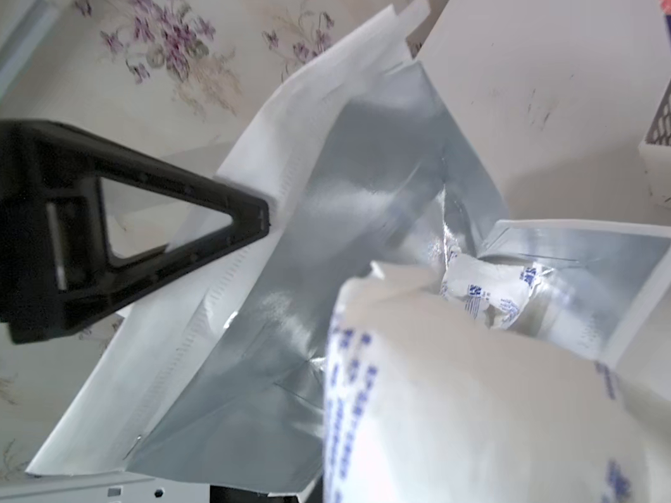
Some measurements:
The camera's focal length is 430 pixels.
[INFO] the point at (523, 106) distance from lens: 50 cm
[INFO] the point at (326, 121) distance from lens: 19 cm
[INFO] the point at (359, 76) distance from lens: 19 cm
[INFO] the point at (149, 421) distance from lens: 21 cm
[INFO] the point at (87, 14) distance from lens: 54 cm
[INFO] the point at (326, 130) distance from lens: 20 cm
